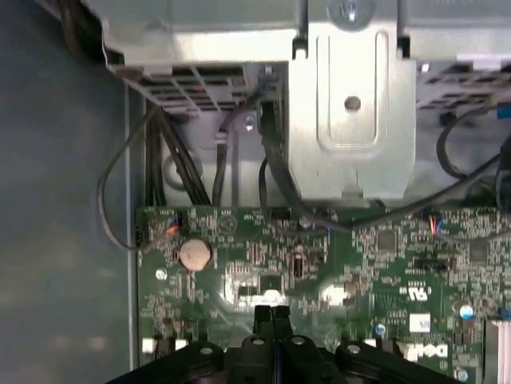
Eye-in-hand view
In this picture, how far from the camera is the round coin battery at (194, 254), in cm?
approx. 20.1 cm

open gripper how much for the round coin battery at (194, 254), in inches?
approx. 0.8 in

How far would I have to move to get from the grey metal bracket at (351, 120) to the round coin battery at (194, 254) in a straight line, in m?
approx. 0.129 m

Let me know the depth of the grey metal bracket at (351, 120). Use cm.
approx. 12.0 cm

